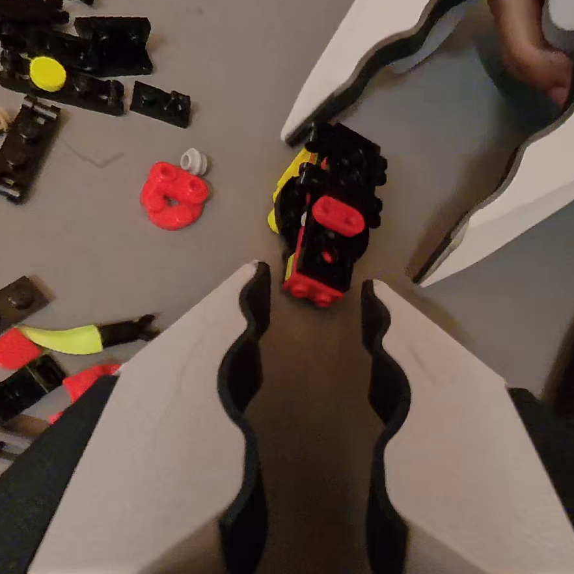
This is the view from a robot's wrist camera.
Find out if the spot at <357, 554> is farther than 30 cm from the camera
no
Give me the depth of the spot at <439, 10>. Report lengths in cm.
Depth: 15.8 cm.
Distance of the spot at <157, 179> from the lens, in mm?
Somewhere near 145 mm.
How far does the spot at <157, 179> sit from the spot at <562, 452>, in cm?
Straight line: 11.5 cm.
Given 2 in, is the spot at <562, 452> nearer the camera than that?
no
